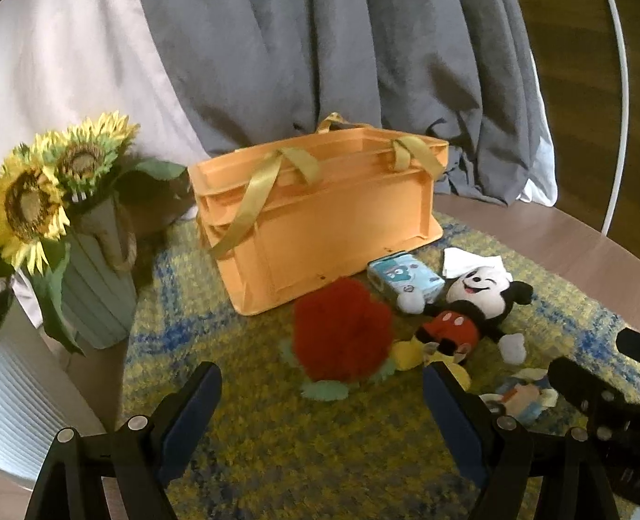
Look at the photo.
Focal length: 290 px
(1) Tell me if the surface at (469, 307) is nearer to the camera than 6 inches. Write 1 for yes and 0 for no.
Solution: 0
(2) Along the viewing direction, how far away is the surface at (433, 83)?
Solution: Approximately 44.8 centimetres.
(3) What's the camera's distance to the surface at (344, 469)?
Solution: Close to 15.2 centimetres.
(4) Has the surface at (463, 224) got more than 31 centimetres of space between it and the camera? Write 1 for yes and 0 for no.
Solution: 1
